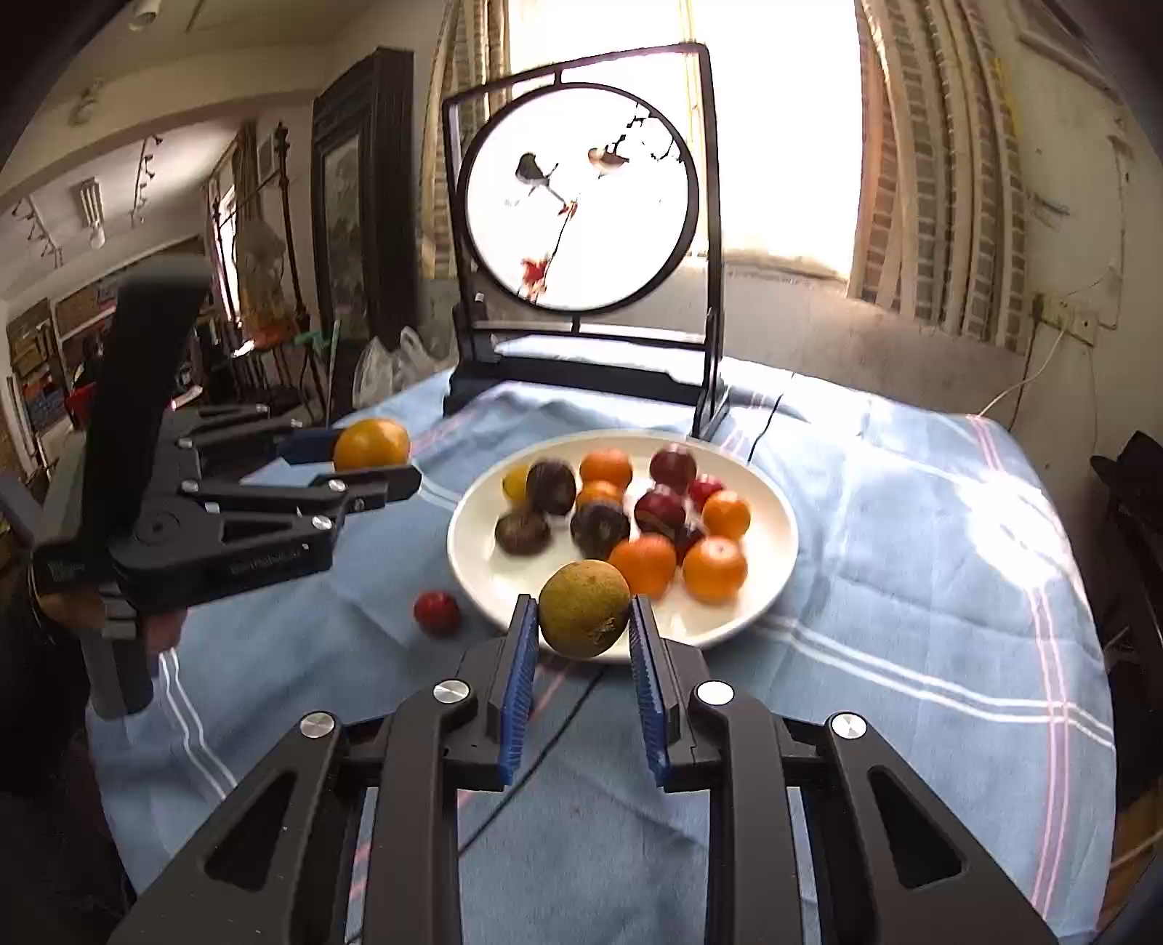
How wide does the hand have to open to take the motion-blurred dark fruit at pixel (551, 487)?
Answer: Around 1.5in, I'd say.
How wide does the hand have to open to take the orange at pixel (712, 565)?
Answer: Around 1.6in, I'd say.
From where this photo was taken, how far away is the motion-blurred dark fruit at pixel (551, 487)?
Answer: That's 13.5in.
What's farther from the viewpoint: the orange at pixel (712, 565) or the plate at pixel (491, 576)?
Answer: It's the plate.
